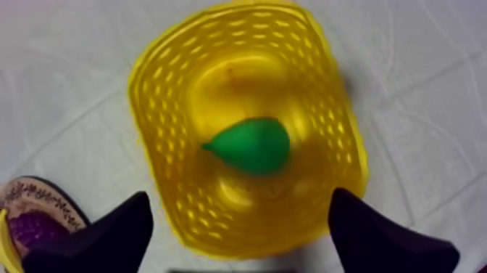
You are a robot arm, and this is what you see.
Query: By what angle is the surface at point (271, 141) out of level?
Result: 41 deg
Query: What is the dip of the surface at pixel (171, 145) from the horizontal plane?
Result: 80 deg
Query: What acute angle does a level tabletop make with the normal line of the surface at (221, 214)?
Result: 8 deg
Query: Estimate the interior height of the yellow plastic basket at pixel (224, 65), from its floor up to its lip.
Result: 103 mm
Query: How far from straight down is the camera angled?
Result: 6 deg
